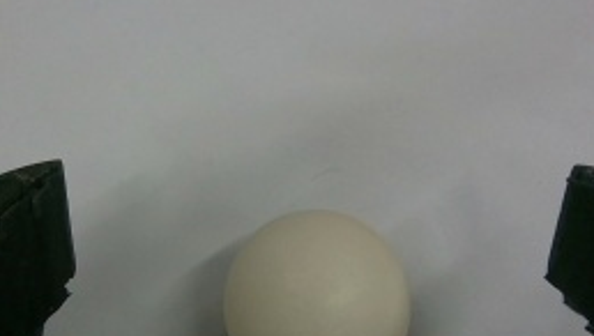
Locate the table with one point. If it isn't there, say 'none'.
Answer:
(420,28)
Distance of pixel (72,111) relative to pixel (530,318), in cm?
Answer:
around 14.4 cm
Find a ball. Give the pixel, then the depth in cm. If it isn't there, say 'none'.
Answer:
(318,304), 9.2 cm
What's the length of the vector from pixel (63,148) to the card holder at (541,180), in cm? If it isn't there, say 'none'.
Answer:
none
